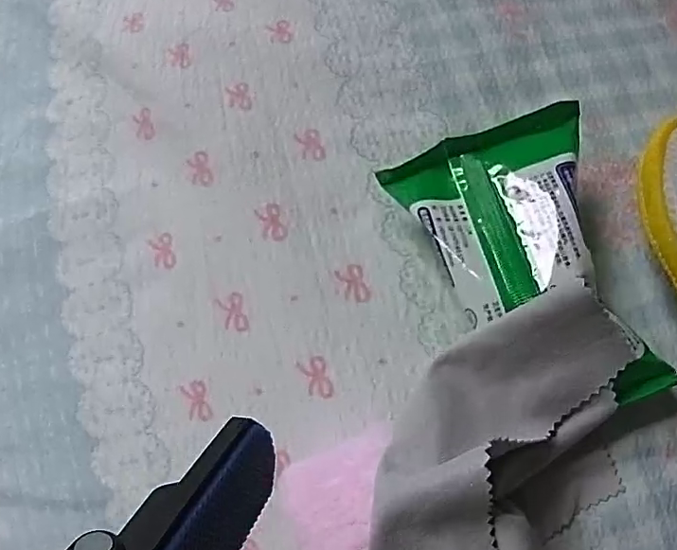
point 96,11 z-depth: 27.8 cm.
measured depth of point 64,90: 26.7 cm.
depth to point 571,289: 16.4 cm.
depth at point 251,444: 10.7 cm.
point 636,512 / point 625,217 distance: 11.8 cm.
